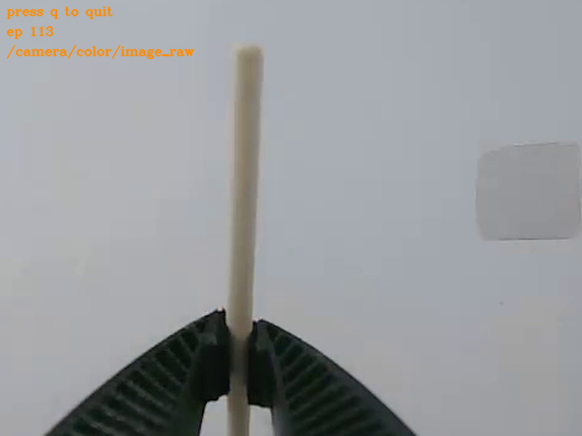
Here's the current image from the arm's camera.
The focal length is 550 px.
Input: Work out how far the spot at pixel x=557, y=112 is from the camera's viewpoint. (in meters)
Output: 0.366 meters
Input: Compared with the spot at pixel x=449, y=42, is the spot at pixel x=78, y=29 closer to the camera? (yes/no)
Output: no
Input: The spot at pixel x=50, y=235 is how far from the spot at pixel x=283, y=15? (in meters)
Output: 0.287 meters
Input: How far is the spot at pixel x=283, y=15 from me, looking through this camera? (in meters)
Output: 0.425 meters
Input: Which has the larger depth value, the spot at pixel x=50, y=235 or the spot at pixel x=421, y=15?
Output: the spot at pixel x=50, y=235
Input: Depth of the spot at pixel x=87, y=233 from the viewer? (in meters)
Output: 0.491 meters
